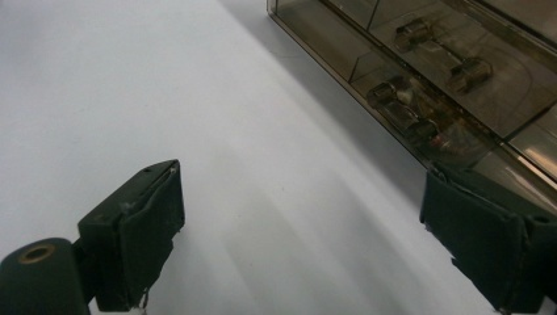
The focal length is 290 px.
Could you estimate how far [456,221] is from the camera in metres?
0.076

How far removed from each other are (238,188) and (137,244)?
6.6 cm

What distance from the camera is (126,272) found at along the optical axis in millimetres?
62

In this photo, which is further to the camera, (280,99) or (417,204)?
(280,99)

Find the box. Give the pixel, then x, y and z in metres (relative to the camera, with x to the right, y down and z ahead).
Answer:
(434, 79), at (0.060, -0.030, 0.108)

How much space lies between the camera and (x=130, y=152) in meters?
0.138

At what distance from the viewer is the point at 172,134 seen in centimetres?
14.4

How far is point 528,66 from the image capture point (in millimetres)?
84

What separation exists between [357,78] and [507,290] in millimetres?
113

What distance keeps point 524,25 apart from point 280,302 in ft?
0.388

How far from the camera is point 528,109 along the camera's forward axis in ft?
0.295

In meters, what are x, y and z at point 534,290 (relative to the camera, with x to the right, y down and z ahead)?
(0.054, 0.028, 0.060)

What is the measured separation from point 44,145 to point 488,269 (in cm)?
18.2

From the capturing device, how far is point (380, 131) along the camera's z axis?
0.149 metres

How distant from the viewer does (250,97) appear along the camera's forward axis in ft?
0.516

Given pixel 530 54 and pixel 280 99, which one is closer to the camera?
pixel 530 54

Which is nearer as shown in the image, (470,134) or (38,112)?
(470,134)

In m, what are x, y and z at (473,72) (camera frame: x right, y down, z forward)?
(0.064, -0.028, 0.092)
